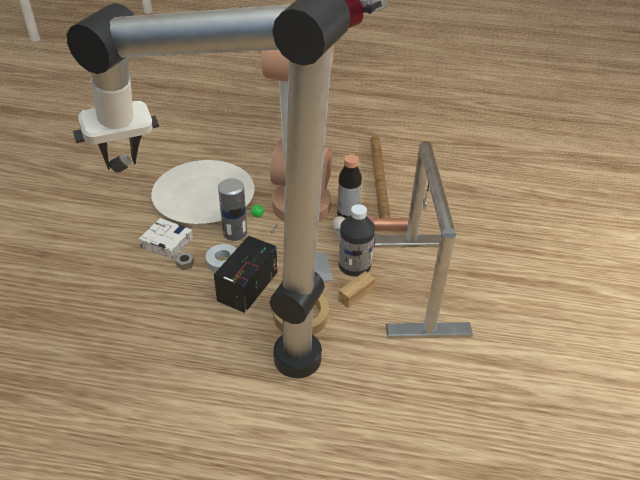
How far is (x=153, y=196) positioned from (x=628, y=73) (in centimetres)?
145.2

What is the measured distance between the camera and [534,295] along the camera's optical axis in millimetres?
1329

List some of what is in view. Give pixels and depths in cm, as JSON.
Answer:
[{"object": "bottle", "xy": [356, 242], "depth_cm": 129.3}, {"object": "can", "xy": [232, 209], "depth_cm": 136.3}]

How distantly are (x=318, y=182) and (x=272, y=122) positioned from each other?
906mm

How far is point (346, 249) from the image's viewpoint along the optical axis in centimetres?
131.5

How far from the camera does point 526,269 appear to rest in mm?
1382

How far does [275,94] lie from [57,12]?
907 millimetres

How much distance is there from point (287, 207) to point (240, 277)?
34.3 centimetres

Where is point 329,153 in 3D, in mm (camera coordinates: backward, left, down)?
(-1419, -20, -184)

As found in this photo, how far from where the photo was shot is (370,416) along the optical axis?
1118 mm

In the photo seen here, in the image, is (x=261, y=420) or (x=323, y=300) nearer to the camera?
(x=261, y=420)

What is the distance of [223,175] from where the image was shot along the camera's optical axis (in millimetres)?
1584

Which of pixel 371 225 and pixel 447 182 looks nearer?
pixel 371 225

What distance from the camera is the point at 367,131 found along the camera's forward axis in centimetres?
174.7

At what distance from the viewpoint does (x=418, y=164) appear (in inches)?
50.55

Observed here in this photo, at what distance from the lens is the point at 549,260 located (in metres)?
1.403

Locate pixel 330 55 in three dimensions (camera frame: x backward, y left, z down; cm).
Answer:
(-78.0, -1.2, -21.6)

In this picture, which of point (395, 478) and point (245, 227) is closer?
point (395, 478)
